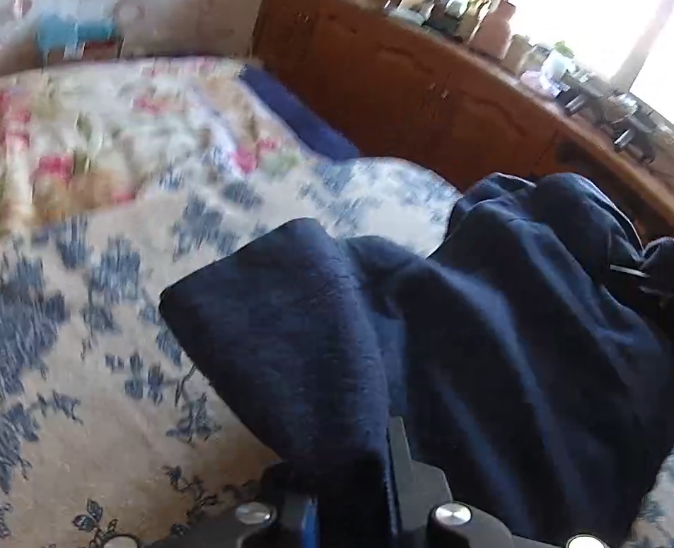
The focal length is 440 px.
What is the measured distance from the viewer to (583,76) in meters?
1.179

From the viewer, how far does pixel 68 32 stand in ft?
3.971

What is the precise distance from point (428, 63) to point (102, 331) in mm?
1353

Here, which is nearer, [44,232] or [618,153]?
[44,232]

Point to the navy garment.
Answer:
(503, 344)

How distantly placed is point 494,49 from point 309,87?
76.2cm

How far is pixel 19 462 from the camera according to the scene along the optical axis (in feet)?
0.381

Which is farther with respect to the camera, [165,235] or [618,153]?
[618,153]

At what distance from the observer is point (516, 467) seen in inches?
5.09

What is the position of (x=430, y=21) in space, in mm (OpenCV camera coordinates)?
(334, -960, 1418)

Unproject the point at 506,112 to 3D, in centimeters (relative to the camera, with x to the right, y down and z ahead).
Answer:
(47.2, -47.2, 112.0)

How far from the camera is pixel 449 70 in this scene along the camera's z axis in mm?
1214

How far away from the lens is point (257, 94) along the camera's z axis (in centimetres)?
108.6

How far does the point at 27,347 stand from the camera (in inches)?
5.86

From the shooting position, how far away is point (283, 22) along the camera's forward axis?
5.540 ft

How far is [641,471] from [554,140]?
3.652ft

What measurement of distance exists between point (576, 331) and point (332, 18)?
5.529 ft
